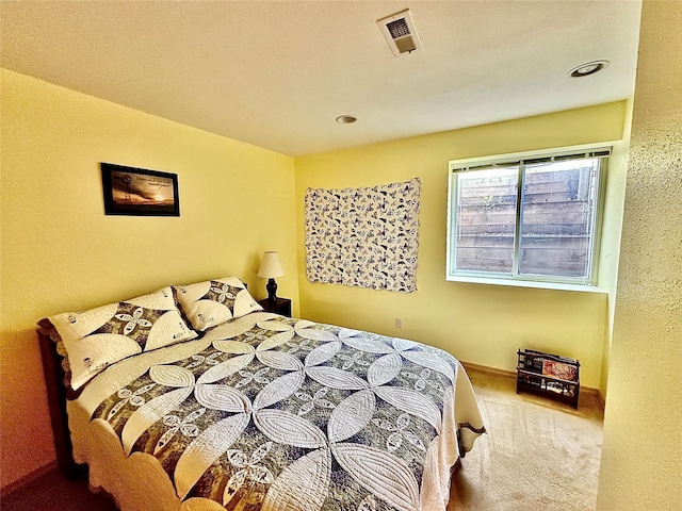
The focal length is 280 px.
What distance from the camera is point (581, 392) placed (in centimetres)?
239

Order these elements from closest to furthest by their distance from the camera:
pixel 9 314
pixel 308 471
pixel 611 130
pixel 308 471
pixel 9 314
pixel 611 130

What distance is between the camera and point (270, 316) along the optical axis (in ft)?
8.14

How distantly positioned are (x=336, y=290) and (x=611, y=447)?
113 inches

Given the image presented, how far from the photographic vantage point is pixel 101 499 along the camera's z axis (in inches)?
60.6

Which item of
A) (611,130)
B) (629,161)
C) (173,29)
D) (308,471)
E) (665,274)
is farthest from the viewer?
(611,130)

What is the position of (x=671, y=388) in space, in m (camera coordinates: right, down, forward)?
(0.63, 0.25, 0.54)

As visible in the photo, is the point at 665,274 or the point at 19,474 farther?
the point at 19,474

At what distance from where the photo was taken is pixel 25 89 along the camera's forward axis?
5.31 feet

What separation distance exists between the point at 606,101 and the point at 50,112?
12.3ft

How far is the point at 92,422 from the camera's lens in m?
1.35

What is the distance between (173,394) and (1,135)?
5.58 feet

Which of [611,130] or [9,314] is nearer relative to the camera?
[9,314]

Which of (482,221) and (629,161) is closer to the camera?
(629,161)

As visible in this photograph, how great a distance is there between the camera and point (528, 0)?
3.75 feet

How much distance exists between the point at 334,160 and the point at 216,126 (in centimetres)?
134

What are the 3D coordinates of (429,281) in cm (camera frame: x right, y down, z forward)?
(92, 27, 295)

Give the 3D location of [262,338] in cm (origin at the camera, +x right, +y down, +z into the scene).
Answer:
(-56, 59, 205)

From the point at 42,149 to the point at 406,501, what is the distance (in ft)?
8.43

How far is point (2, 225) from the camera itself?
157cm

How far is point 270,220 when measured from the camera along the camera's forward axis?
334 cm

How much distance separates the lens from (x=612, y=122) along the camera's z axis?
214cm

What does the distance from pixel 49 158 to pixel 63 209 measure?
0.31 metres
